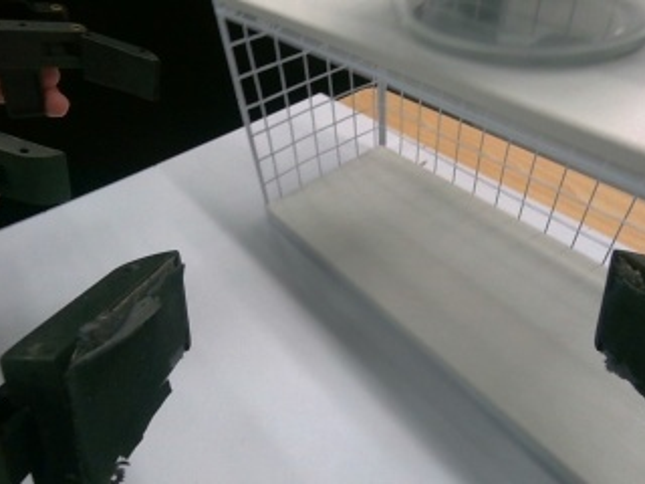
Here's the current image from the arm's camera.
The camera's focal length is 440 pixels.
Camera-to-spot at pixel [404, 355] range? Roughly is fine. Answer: 31 centimeters
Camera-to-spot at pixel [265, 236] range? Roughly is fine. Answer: 42 centimeters
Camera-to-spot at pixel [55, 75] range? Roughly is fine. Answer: 24 centimeters
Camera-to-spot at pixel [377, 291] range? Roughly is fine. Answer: 34 centimeters
